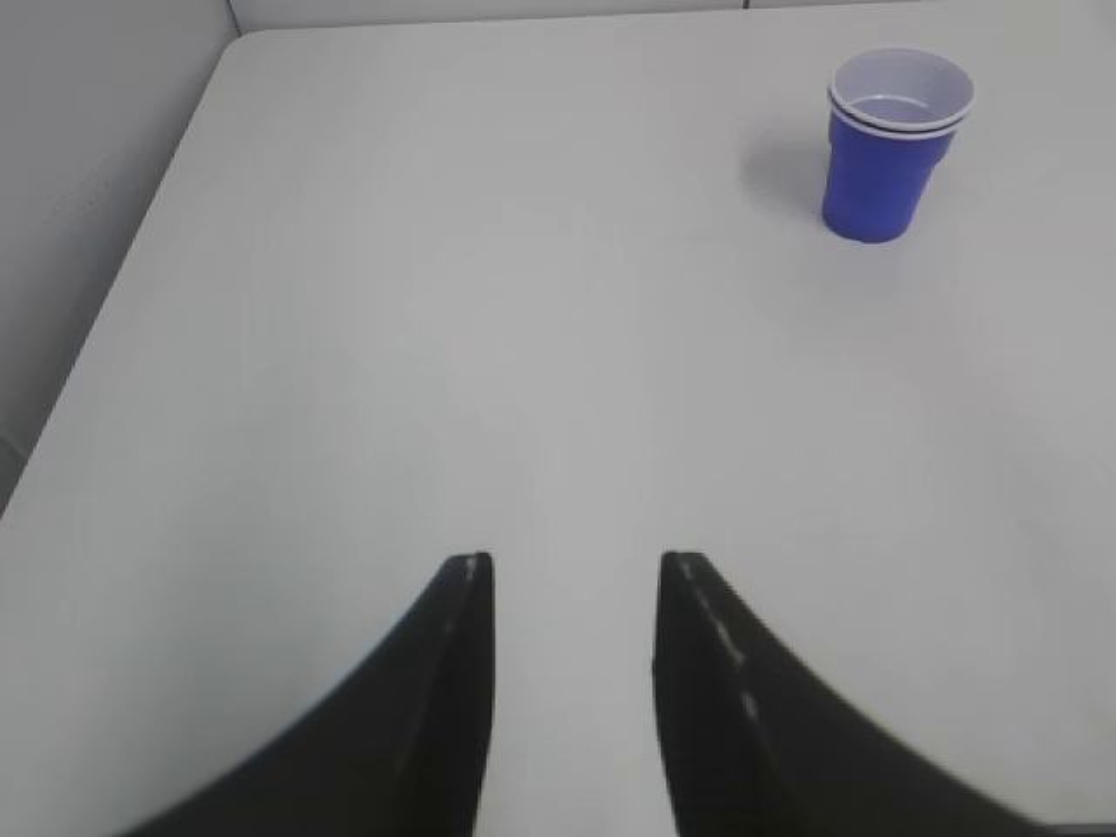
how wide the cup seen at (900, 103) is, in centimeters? 6
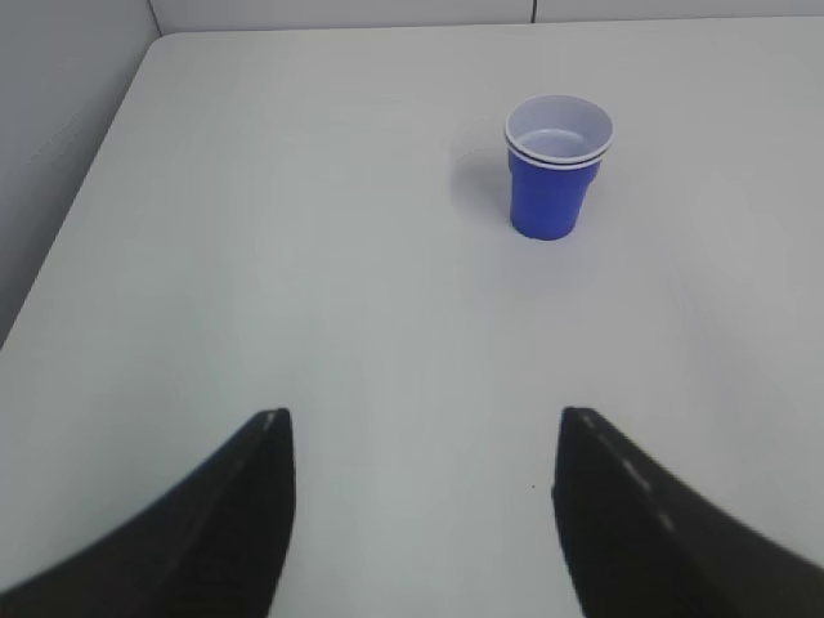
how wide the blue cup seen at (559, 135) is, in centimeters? 6
